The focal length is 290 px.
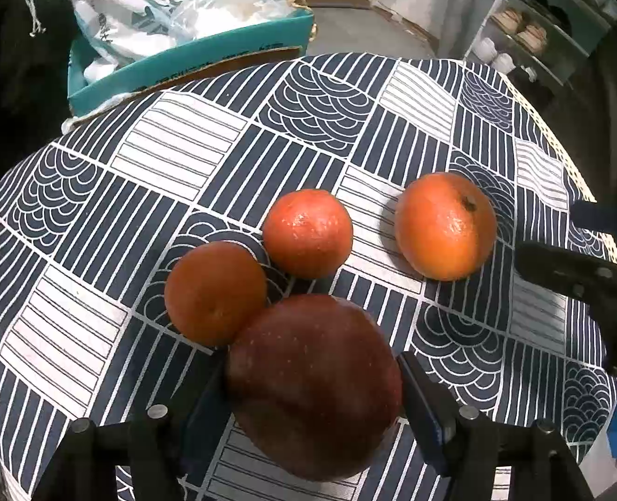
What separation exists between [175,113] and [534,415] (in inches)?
12.78

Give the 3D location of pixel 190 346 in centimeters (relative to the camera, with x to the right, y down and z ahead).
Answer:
(-6.1, 4.8, 13.2)

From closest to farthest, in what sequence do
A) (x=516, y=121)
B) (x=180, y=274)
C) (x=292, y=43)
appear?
(x=180, y=274)
(x=516, y=121)
(x=292, y=43)

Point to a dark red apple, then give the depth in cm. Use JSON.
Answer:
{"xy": [314, 385], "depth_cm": 7.7}

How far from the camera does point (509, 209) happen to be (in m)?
0.20

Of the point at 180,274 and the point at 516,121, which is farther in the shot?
the point at 516,121

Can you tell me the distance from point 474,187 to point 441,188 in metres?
0.03

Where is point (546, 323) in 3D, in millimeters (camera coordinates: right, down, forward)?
(186, 51, 160)

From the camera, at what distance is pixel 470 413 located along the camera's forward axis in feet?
0.22

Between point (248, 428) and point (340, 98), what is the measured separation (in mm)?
222

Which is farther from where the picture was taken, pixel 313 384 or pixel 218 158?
pixel 218 158

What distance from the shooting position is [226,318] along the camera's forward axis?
0.353 feet

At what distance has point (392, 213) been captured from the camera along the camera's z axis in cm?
18.1

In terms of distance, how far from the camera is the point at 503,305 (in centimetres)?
16.4

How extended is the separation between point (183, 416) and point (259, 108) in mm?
191

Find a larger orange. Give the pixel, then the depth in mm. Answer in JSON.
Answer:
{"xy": [446, 225], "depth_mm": 130}

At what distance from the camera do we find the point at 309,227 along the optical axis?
0.413 feet

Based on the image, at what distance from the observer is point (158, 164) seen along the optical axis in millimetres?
163

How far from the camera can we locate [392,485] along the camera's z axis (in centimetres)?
10.7

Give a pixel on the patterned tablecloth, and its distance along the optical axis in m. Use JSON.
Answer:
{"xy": [173, 151], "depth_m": 0.167}
